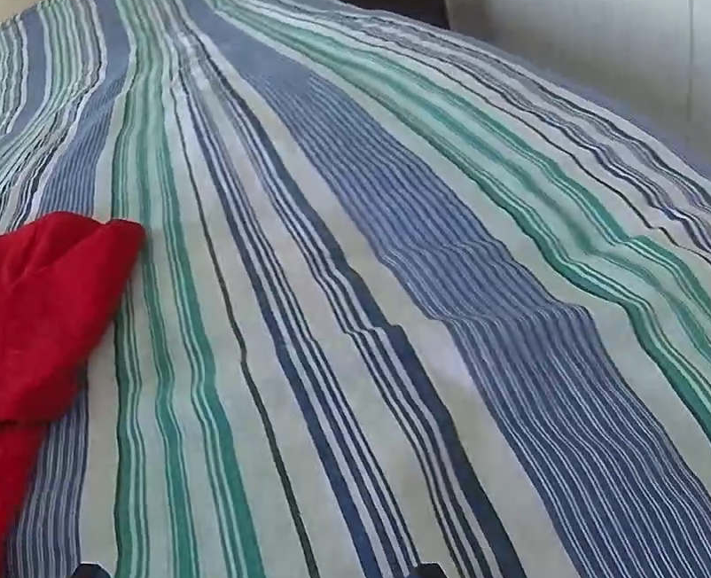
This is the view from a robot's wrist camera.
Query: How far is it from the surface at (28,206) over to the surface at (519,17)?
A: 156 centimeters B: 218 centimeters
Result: A
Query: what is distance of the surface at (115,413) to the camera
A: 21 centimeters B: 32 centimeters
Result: A
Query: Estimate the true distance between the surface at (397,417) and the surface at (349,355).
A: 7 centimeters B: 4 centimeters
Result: B
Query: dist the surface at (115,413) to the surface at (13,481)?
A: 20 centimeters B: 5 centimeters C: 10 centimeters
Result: B
